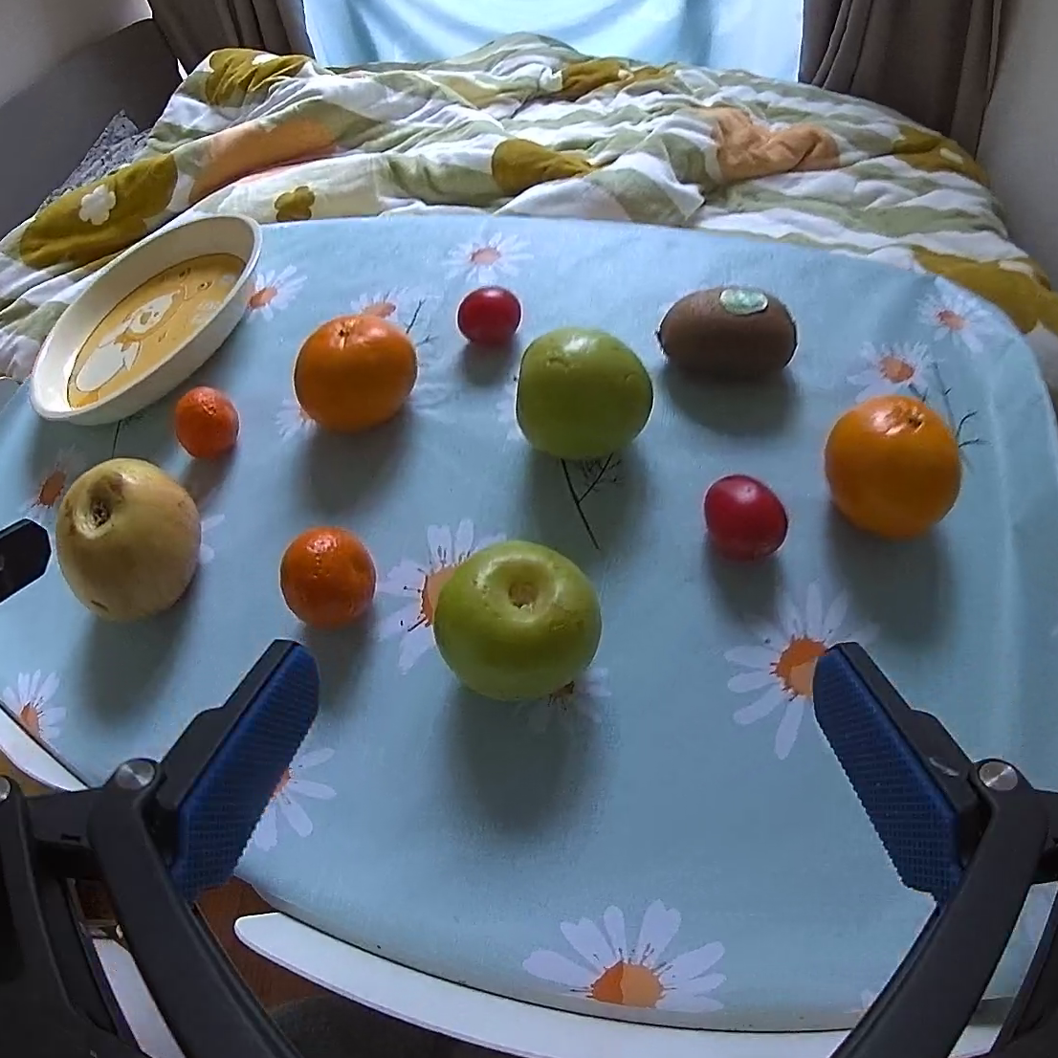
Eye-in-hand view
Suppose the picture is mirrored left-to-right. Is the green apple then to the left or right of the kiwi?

right

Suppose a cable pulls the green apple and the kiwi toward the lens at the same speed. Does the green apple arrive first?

yes

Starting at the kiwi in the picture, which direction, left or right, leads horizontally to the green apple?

left

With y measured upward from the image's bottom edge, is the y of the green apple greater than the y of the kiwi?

no

